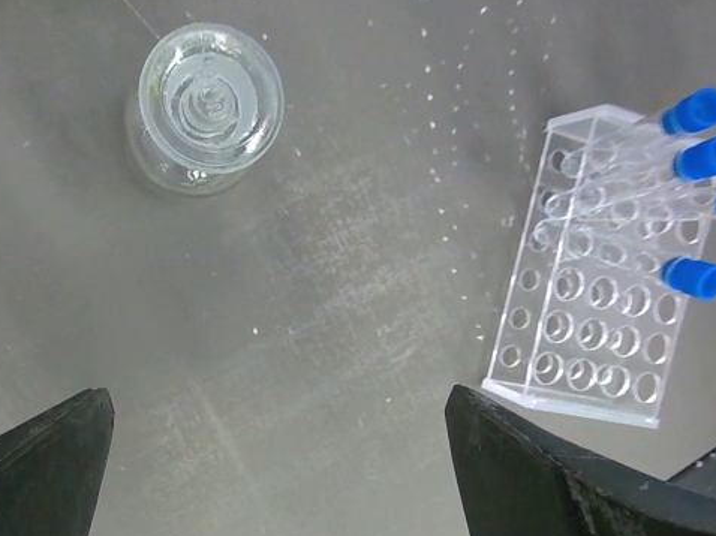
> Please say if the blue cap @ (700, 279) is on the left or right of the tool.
Right
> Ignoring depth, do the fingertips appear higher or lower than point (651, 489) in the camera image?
Higher
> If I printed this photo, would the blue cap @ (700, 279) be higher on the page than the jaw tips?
Yes
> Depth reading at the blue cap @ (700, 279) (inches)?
~7.8 inches
